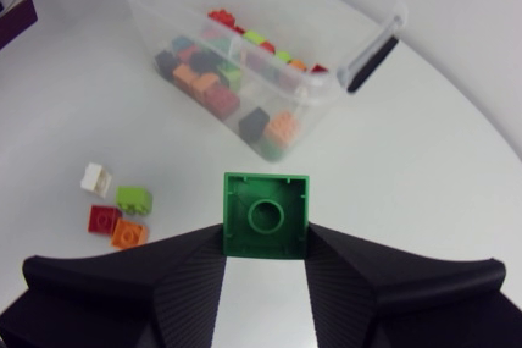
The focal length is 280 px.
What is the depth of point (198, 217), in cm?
28.8
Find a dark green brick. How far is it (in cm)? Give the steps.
Pixel: (266, 216)
Edges: (223, 216), (307, 216)
Apparent span = 307 - 223 = 84 px
Physical span ≈ 3.0 cm
Depth = focal length * physical span / apparent span = 280 * 3.0 / 84 = 10.0 cm
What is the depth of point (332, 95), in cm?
16.7
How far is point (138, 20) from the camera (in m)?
0.274
